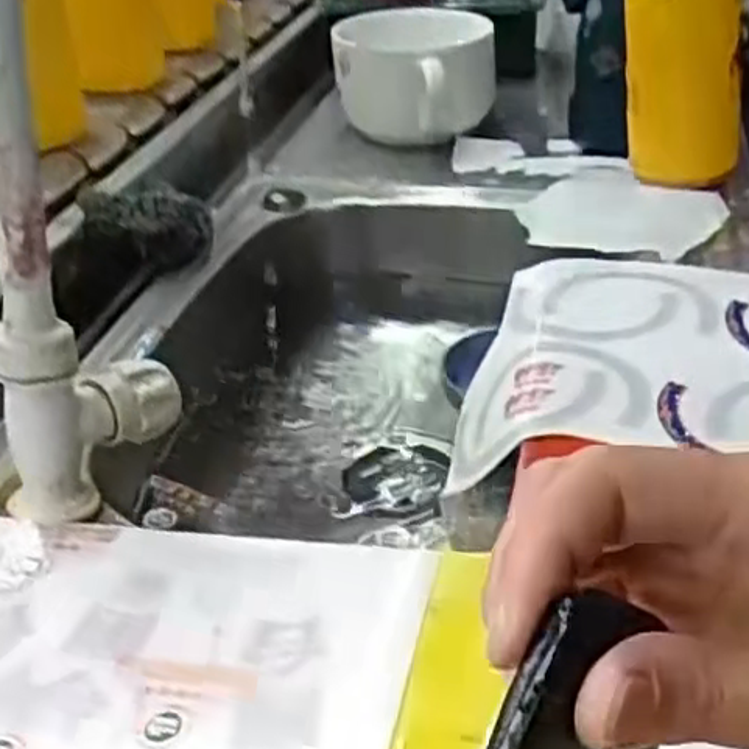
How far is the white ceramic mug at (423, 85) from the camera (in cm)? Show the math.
Opposite edges: (335, 76), (496, 76)
Real size ≈ 14.4 cm
Size in pixels = 496 − 335 = 161 px
Focal length ≈ 1010 px
Depth = focal length × real size / size in pixels = 1010 × 14.4 / 161 = 90.3 cm
